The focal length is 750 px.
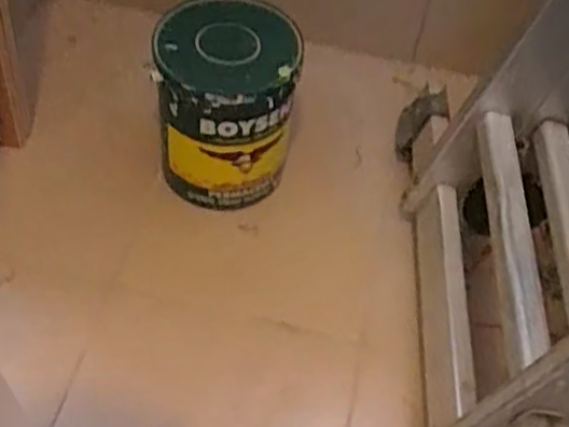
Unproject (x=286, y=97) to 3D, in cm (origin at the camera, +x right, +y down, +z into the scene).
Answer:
(0.2, -12.8, 83.1)

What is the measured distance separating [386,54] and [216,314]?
62.9 centimetres

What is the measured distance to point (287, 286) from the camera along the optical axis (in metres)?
0.90

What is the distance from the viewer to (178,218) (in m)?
0.95

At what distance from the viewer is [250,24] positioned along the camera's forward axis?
0.89m

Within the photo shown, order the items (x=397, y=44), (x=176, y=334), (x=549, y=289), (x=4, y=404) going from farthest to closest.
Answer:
1. (x=397, y=44)
2. (x=549, y=289)
3. (x=176, y=334)
4. (x=4, y=404)

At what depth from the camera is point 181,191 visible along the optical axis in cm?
95.3

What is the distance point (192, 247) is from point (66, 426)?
257 mm

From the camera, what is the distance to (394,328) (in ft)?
2.89

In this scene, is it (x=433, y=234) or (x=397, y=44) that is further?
(x=397, y=44)

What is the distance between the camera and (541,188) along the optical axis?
90.6cm

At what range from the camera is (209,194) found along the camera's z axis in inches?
36.91

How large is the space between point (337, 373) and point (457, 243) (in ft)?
0.68

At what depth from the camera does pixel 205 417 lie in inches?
31.32

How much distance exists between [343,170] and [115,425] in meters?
0.46

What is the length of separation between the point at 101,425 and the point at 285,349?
0.717ft

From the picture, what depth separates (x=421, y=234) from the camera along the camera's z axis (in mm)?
920

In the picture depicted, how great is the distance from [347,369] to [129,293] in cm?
26.5

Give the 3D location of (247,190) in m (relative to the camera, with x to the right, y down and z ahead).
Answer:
(-0.047, -0.029, 0.940)

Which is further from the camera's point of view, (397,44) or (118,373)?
(397,44)

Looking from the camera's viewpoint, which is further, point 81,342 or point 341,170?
point 341,170

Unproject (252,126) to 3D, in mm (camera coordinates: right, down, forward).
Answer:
(-36, -97, 844)

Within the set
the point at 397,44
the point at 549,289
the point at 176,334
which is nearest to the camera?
the point at 176,334
